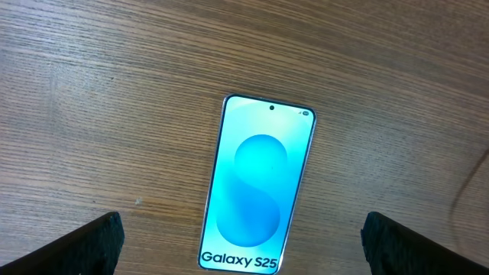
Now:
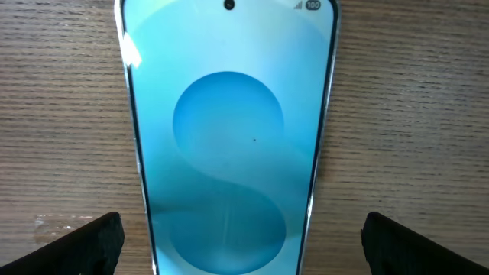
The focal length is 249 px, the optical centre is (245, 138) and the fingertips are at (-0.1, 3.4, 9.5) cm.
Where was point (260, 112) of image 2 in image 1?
[277, 155]
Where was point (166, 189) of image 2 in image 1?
[224, 189]
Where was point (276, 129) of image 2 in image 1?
[283, 164]
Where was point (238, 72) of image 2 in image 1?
[270, 135]
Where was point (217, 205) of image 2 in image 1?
[247, 201]
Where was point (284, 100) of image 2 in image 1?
[288, 151]
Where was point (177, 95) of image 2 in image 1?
[241, 141]
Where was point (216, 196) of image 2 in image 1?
[248, 196]
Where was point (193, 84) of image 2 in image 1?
[249, 138]
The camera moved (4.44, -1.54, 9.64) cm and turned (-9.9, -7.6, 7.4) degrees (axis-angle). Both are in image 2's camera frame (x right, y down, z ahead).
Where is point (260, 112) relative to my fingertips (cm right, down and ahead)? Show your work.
Same point in image 1: (277, 155)
Lens distortion: small
Without the rotation = (277, 155) rotated by (9.9, 7.6, -7.4) degrees = (311, 105)
Shift in x = 311 - 260 = 51 px
Pixels from centre = 311 - 245 = 66 px
Depth = (focal length * move right - pixels from centre * move ahead) / shift = (249 * 4.44 - 66 * 9.64) / 51 = (1105.56 - 636.24) / 51 = 469.32 / 51 = 9.2 cm
Right of the camera = (x - centre x) * depth / focal length = (260 - 245) * 9.2 / 249 = 0.6 cm
Down from the camera = (y - centre y) * depth / focal length = (112 - 138) * 9.2 / 249 = -1.0 cm
Offset = (right, down, depth) - fingertips = (0.6, -1.0, 9.2) - (-0.1, 3.4, 9.5) = (0.7, -4.4, -0.3) cm
Between the fingers? no
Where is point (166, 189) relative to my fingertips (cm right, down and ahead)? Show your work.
Same point in image 1: (224, 189)
Lens distortion: small
Without the rotation = (224, 189) rotated by (9.9, 7.6, -7.4) degrees = (261, 145)
Shift in x = 261 - 166 = 95 px
Pixels from centre = 261 - 245 = 16 px
Depth = (focal length * move right - pixels from centre * move ahead) / shift = (249 * 4.44 - 16 * 9.64) / 95 = (1105.56 - 154.24) / 95 = 951.32 / 95 = 10.0 cm
Right of the camera = (x - centre x) * depth / focal length = (166 - 245) * 10.0 / 249 = -3.2 cm
Down from the camera = (y - centre y) * depth / focal length = (189 - 138) * 10.0 / 249 = 2.0 cm
Offset = (right, down, depth) - fingertips = (-3.2, 2.0, 10.0) - (-0.1, 3.4, 9.5) = (-3.1, -1.4, 0.5) cm
Between the fingers? maybe
